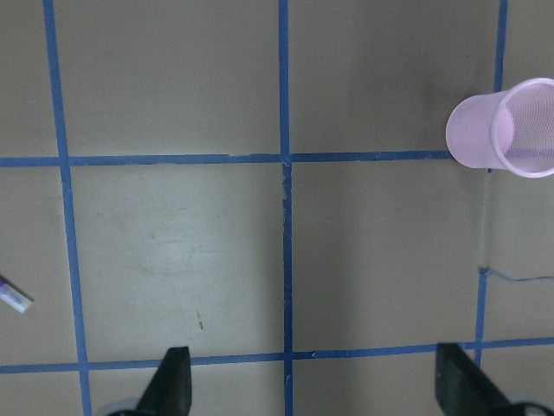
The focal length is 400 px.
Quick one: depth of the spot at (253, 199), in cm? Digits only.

45.5

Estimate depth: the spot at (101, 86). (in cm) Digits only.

42.3

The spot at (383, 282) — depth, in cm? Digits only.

48.3

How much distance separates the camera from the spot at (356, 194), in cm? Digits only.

46.3

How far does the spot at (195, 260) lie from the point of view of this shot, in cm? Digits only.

46.1

